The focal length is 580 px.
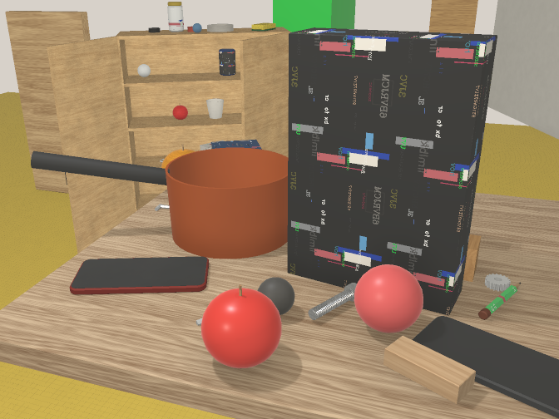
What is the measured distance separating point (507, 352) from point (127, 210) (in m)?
2.251

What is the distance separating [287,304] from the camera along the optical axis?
590mm

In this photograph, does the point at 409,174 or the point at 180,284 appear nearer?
the point at 409,174

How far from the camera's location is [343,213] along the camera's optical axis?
0.625 metres

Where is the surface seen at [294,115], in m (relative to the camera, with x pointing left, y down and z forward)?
(-0.016, -0.100, 0.613)

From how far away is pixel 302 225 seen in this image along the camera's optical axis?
65.6 cm

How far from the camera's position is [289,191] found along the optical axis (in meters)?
0.649

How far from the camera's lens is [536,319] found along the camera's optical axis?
60.3cm

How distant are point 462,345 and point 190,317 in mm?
269

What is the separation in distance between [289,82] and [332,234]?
6.70 inches

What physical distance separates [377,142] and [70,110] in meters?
1.879

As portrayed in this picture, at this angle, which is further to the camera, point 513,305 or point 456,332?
point 513,305

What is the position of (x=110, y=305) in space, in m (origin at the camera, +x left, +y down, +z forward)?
(0.184, 0.104, 0.623)

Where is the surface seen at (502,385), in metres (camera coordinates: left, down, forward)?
(-0.189, 0.149, 0.497)

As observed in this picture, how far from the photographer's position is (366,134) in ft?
1.908

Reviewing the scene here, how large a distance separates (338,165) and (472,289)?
0.212 m

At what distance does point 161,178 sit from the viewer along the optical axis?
2.446ft

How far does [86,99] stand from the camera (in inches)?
89.09

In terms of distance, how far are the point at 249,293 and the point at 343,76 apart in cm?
23.1

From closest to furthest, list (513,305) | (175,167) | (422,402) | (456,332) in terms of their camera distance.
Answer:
(422,402), (456,332), (513,305), (175,167)

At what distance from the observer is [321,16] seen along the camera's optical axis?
2.590 meters

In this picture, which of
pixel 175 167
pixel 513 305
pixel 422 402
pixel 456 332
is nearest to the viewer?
pixel 422 402

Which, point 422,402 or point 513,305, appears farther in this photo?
point 513,305
